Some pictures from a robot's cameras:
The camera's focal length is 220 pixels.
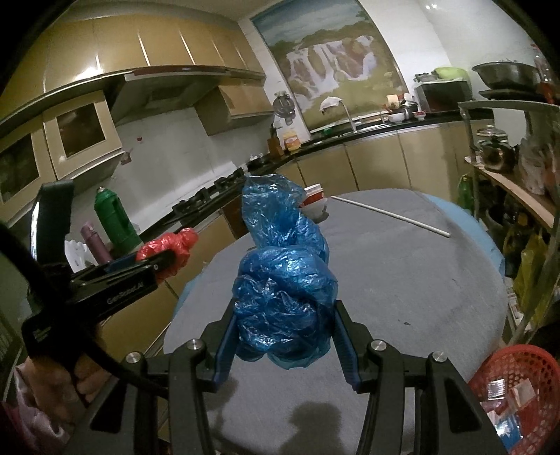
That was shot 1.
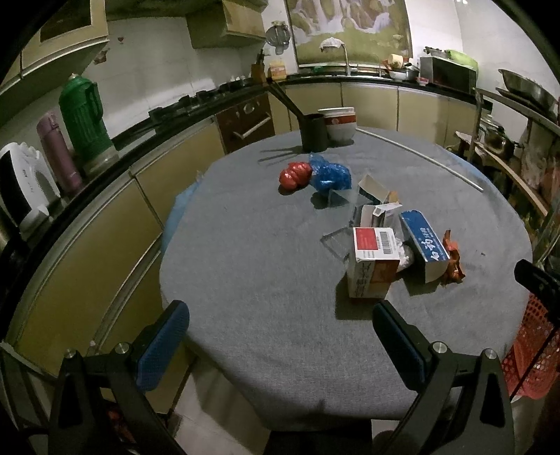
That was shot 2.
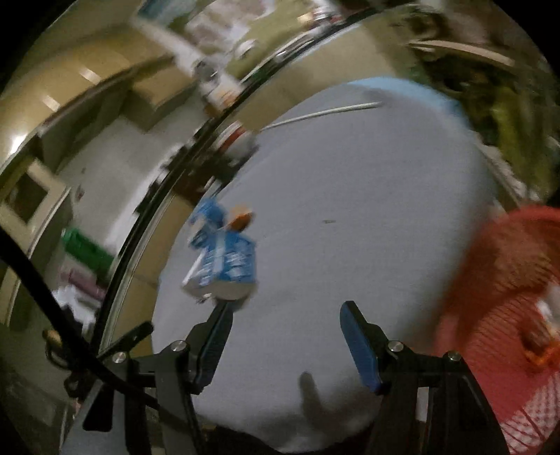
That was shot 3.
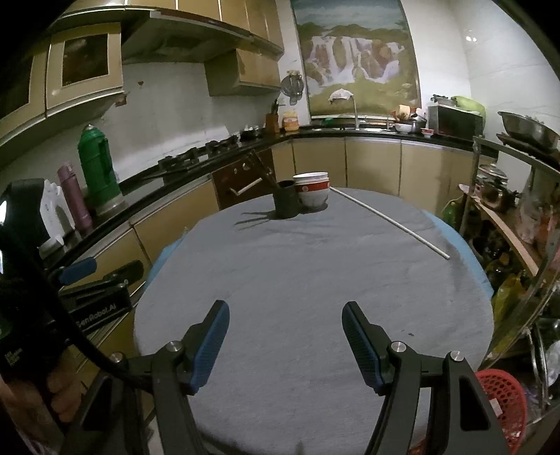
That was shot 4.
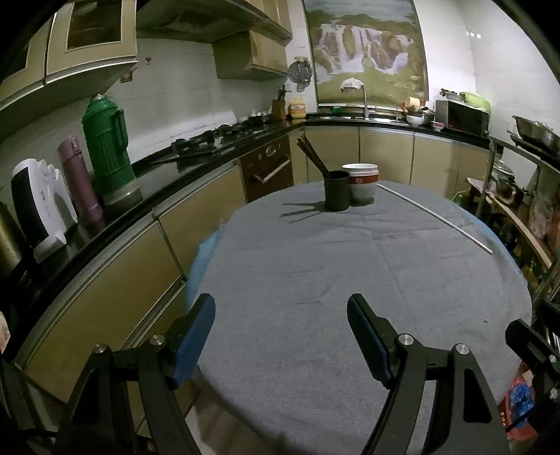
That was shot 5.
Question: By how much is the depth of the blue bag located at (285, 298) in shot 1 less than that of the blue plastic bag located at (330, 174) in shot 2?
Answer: 9.9 in

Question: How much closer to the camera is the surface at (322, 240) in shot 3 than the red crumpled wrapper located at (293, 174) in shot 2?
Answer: 7.8 in

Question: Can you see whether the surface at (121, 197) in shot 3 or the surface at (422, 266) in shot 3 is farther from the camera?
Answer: the surface at (121, 197) in shot 3

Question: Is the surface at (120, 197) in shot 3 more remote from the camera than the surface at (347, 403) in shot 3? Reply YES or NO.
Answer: YES

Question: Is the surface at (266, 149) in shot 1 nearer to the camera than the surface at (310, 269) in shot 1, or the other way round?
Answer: the surface at (310, 269) in shot 1

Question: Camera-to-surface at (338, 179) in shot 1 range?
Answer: 62.2 in

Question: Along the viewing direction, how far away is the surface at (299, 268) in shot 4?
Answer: 17.8 in

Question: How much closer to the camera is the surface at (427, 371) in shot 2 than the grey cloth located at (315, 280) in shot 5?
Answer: 13.5 in

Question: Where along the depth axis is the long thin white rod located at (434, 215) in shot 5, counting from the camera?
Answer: 20.6 in

